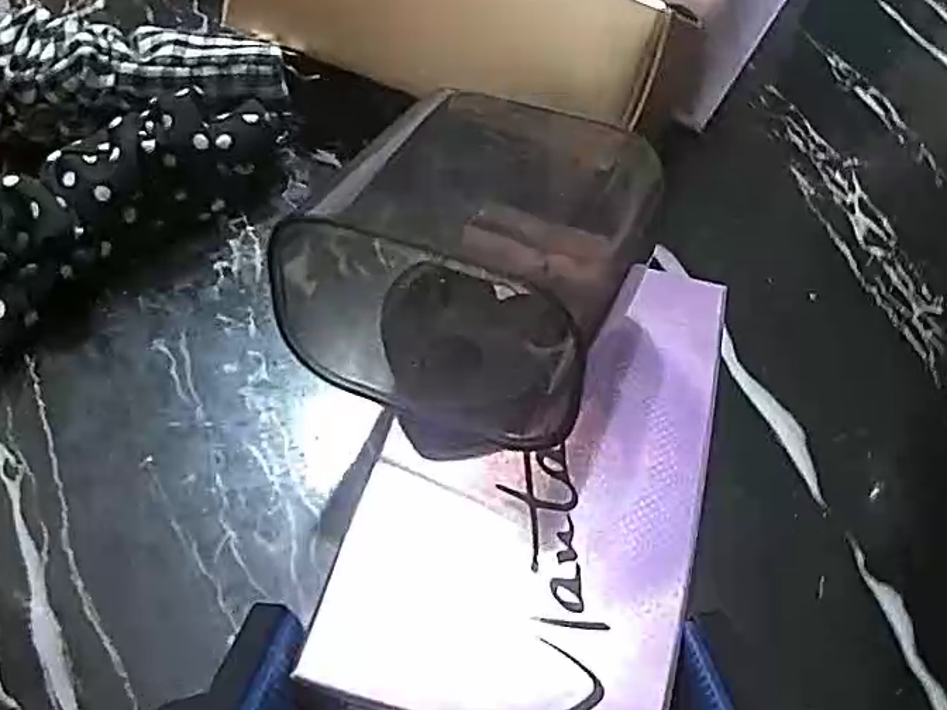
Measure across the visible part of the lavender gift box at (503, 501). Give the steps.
Physical size ≈ 4.8 cm
Endpoints: (372, 470), (694, 547)
Size in the image = √((694 - 372)² + (547 - 470)²) = 331 px
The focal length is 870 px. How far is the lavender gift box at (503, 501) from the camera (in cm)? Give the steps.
Depth = focal length · physical size / size in the image = 870 · 4.8 / 331 = 12.6 cm
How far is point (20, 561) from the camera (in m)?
0.130
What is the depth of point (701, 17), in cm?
18.3
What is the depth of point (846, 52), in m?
0.244
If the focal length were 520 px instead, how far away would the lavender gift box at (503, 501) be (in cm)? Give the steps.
Depth = focal length · physical size / size in the image = 520 · 4.8 / 331 = 7.5 cm
